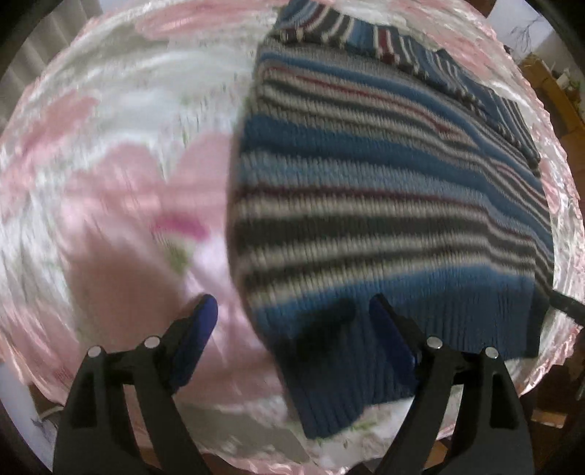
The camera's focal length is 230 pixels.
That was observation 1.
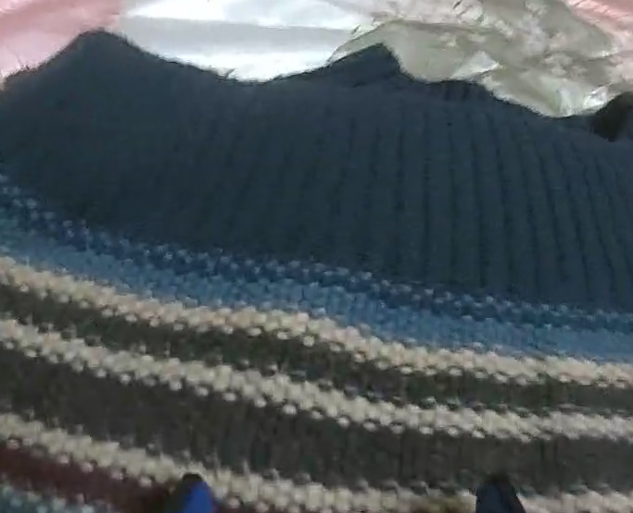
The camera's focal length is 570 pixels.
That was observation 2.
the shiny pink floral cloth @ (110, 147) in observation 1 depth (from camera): 11 centimetres.
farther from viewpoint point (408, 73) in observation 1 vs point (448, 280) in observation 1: Point (408, 73) in observation 1.
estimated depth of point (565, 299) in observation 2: 16 centimetres.
